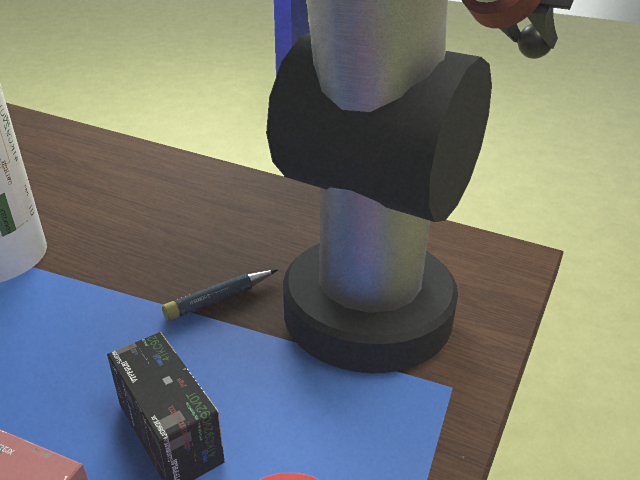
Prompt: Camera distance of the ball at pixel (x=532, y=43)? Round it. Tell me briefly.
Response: Somewhere near 0.68 m.

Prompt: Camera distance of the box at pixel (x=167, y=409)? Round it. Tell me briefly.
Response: Somewhere near 0.33 m.

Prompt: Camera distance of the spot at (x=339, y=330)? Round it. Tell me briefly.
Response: Somewhere near 0.40 m.

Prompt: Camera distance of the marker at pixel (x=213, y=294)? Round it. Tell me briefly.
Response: Somewhere near 0.47 m.

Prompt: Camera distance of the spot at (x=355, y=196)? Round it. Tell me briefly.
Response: Somewhere near 0.37 m.

